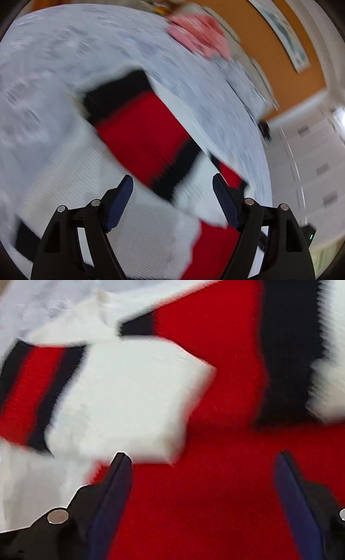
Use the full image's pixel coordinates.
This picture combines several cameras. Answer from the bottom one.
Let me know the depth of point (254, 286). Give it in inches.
8.4in.
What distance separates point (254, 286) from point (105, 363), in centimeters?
15.6cm.
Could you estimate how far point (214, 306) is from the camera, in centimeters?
23.0cm.
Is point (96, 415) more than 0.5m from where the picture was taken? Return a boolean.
False
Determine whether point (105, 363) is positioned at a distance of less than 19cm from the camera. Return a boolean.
False
